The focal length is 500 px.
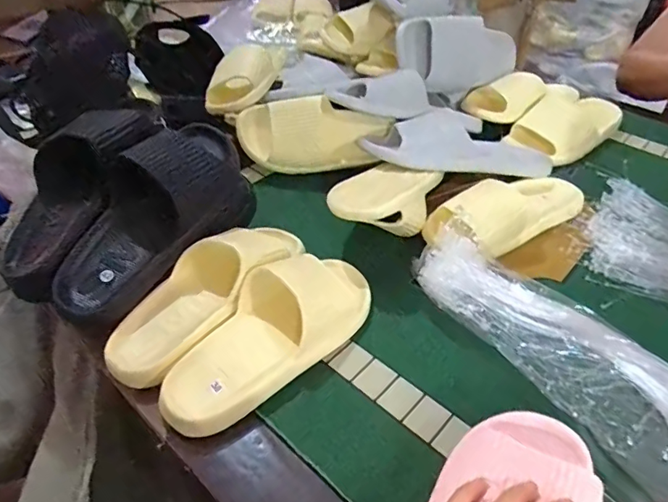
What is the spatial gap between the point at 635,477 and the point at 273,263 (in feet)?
1.235

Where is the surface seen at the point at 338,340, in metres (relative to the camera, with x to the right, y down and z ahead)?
(0.005, 0.091, 0.503)

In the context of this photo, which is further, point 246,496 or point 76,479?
point 76,479

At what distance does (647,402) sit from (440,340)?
19.3cm

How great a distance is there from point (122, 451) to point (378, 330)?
43.4cm

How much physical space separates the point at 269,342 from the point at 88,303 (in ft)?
0.635

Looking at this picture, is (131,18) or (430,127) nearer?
(430,127)

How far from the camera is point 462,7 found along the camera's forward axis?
1.299 m

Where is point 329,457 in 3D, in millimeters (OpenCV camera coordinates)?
(-4, 180, 433)

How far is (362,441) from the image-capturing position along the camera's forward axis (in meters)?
0.444

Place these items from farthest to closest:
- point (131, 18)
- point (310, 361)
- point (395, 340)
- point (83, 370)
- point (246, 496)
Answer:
1. point (131, 18)
2. point (83, 370)
3. point (395, 340)
4. point (310, 361)
5. point (246, 496)

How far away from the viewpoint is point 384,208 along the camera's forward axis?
527 millimetres

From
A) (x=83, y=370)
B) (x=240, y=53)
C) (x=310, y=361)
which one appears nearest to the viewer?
(x=310, y=361)

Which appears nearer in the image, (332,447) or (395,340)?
(332,447)

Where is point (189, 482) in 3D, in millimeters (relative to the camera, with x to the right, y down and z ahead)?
(-223, 357, 766)

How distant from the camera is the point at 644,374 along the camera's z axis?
1.532 ft

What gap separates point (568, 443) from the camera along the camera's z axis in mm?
411

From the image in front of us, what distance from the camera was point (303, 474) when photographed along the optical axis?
417 mm

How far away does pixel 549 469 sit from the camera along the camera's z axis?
0.372 meters

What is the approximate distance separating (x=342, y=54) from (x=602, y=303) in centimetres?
64.8

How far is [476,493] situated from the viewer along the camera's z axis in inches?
13.75

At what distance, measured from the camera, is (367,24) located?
871 mm

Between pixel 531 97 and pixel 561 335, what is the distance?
514mm
